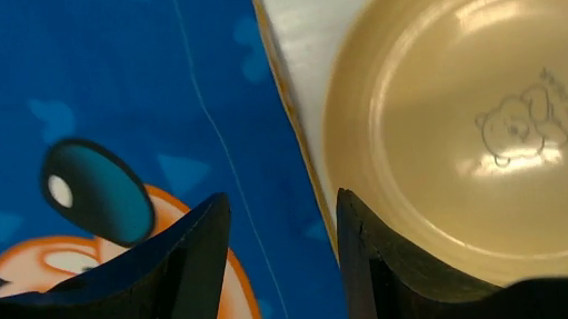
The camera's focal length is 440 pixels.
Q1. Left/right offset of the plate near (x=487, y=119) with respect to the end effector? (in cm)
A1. Right: 10.0 cm.

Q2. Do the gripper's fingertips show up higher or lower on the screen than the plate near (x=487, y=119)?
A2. Lower.

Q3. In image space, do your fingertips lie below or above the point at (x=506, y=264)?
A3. Above.

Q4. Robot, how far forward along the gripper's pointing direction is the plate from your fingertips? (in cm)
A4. Around 6.7 cm.

